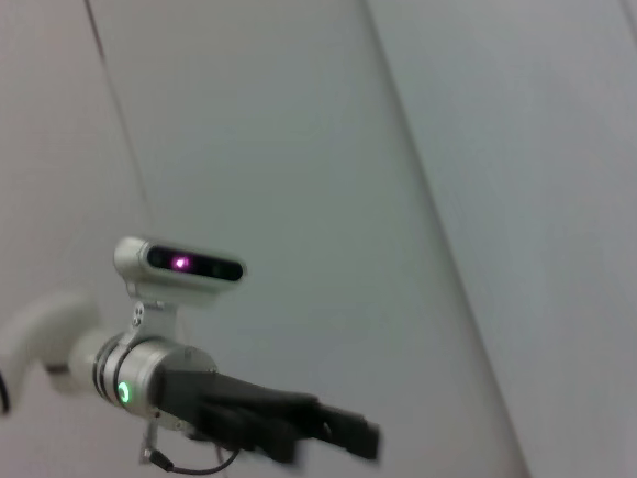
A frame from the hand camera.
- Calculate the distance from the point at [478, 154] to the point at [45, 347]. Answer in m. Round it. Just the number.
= 0.54
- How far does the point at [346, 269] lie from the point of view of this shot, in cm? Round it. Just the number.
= 90
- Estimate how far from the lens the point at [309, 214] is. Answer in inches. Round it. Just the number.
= 35
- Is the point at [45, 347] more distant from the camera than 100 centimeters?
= no
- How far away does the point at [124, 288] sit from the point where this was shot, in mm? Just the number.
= 796
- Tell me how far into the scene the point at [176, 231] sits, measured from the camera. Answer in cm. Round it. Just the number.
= 83
